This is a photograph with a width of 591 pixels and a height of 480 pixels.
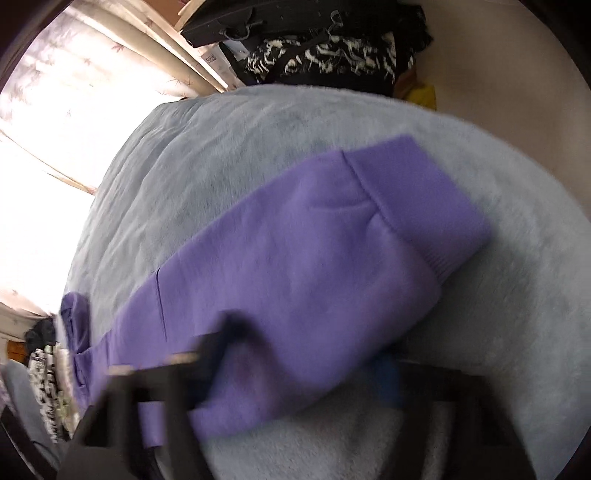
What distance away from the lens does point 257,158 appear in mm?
180

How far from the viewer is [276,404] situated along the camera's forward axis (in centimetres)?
9.5

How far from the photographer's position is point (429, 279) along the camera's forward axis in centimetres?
8.2

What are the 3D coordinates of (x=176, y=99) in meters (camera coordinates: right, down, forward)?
(-0.542, -0.701, 0.734)

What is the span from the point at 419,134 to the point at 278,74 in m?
0.517

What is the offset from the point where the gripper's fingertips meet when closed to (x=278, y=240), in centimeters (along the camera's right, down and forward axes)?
(-1.2, -4.5, 0.0)

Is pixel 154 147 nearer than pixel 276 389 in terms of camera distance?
No

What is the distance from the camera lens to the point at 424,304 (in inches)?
3.19

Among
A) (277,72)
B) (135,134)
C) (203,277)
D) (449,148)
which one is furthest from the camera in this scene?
(135,134)

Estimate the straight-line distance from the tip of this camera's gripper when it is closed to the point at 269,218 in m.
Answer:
0.064

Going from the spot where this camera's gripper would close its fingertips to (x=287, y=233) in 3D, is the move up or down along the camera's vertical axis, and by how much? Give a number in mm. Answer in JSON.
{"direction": "up", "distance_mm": 48}

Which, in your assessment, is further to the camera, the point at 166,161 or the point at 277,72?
the point at 277,72

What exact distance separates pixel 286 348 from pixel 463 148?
0.511 feet

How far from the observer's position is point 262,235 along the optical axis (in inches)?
5.47

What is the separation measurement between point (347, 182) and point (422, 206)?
0.044 metres

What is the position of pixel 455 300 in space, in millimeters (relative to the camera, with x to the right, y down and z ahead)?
(72, 21, 83)

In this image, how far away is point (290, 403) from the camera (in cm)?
9.3

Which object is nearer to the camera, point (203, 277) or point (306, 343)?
point (306, 343)

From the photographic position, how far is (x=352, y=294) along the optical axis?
95mm

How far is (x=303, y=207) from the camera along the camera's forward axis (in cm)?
12.8

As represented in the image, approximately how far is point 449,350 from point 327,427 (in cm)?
6.9

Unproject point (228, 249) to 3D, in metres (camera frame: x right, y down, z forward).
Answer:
(-0.047, -0.003, 0.150)

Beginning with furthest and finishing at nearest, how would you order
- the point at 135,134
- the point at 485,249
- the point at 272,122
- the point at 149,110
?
the point at 149,110 → the point at 135,134 → the point at 272,122 → the point at 485,249

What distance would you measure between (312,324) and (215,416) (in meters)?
0.088

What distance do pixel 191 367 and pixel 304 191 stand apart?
110 mm

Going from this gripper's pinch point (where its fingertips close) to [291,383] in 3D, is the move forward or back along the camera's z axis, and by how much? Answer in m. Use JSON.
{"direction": "back", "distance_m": 0.034}

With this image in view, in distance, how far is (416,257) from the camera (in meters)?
0.087
